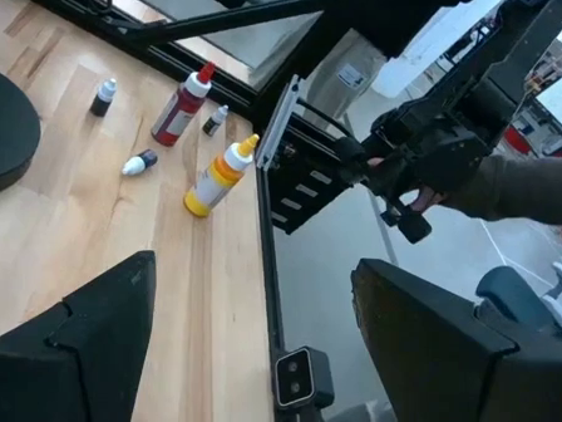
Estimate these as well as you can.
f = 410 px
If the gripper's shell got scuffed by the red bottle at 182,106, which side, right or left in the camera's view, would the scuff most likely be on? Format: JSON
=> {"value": "left"}
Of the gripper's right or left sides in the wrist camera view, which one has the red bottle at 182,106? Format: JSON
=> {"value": "left"}
